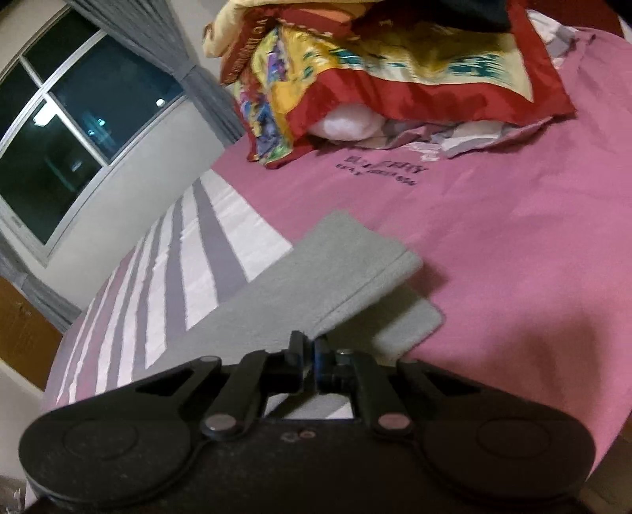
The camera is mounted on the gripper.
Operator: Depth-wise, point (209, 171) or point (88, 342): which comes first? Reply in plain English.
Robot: Closer: point (88, 342)
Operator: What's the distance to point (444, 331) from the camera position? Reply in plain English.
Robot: Its depth is about 16.7 centimetres.
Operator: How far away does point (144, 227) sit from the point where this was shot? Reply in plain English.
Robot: 182.6 centimetres from the camera.
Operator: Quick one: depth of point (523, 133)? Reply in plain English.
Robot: The camera is 20.6 centimetres from point (523, 133).
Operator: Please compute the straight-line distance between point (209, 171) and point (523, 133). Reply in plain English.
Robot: Straight line: 109.6 centimetres.
